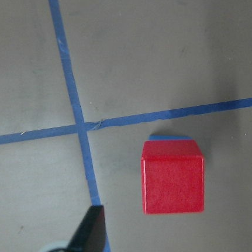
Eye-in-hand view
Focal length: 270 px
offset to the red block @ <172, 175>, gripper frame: 6 millimetres left, 3 millimetres up, 49 millimetres forward.
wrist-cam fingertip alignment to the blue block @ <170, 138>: 7 millimetres left, 13 millimetres up.
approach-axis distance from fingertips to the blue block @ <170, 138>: 139 millimetres.
